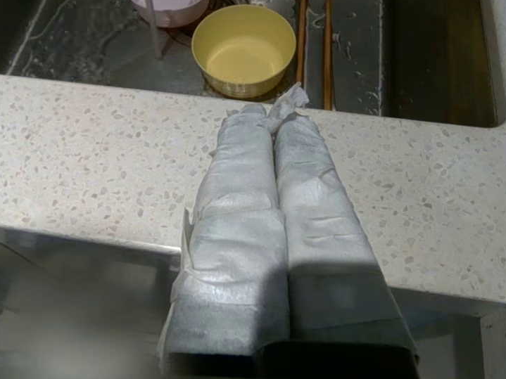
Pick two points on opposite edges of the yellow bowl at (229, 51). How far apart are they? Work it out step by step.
Real size ≈ 12.4 cm
Edges: (192, 51), (294, 51)
Apparent size = 294 - 192 = 102 px
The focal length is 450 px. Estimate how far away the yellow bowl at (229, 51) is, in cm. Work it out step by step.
Depth = focal length × real size / apparent size = 450 × 12.4 / 102 = 54.7 cm
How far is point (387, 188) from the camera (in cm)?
25.3
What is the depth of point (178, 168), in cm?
26.3
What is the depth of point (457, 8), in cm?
37.2
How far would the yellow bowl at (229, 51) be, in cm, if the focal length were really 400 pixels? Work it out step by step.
Depth = focal length × real size / apparent size = 400 × 12.4 / 102 = 48.6 cm
